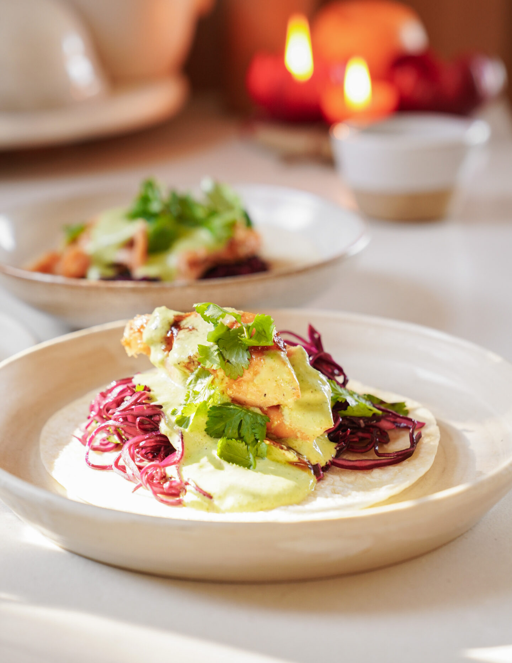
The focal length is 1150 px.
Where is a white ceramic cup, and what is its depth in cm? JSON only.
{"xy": [406, 162], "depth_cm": 69.8}
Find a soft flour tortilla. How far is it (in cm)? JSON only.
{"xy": [312, 506], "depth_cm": 42.3}
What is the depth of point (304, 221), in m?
0.651
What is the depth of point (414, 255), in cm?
68.3
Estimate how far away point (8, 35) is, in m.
0.802
